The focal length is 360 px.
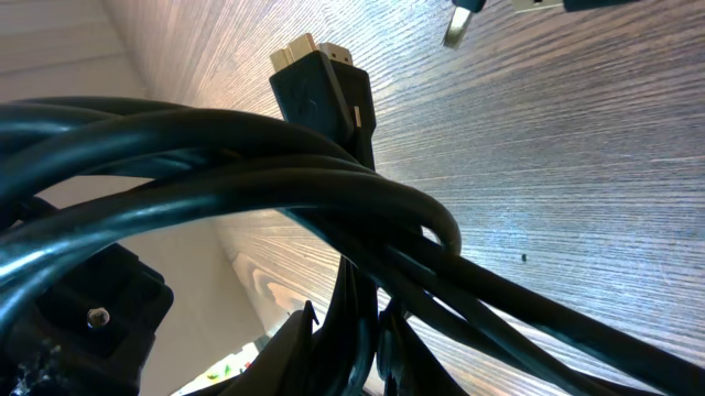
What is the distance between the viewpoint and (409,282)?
0.251ft

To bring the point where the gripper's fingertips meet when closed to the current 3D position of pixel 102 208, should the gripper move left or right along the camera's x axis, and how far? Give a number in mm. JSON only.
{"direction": "left", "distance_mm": 34}

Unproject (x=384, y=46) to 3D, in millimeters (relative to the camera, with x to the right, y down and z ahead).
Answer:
(21, -86, 203)

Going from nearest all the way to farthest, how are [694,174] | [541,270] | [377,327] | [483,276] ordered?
[483,276]
[377,327]
[694,174]
[541,270]

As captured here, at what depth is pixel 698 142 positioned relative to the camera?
11.9cm

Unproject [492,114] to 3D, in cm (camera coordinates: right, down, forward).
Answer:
(6.9, -4.0, 17.1)

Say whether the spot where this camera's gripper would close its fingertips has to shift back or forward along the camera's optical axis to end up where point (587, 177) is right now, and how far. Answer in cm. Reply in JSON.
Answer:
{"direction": "forward", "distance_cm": 5.6}

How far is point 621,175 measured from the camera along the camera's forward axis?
140 mm

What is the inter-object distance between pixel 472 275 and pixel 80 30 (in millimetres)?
853

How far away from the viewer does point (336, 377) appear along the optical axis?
3.56 inches

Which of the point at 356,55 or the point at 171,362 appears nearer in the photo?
the point at 356,55

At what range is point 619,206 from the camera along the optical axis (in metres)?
0.146

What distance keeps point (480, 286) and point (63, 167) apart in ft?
0.237

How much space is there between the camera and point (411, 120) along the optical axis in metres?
0.211

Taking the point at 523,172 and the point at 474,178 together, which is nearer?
the point at 523,172

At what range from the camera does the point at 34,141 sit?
0.166ft

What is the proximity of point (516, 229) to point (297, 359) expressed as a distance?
0.152 metres

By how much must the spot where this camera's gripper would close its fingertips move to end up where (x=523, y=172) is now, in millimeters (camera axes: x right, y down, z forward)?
(85, -47, 77)

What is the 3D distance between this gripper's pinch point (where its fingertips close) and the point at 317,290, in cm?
37.5

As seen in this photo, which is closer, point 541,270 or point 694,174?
point 694,174

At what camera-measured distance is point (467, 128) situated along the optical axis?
0.185 metres

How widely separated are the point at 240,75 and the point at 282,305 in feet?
1.328

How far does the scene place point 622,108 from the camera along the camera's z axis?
0.131 meters

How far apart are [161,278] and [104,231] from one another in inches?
4.85

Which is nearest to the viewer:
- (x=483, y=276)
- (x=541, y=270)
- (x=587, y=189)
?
(x=483, y=276)

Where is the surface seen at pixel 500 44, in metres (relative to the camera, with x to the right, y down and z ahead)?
(0.066, -0.066, 0.154)
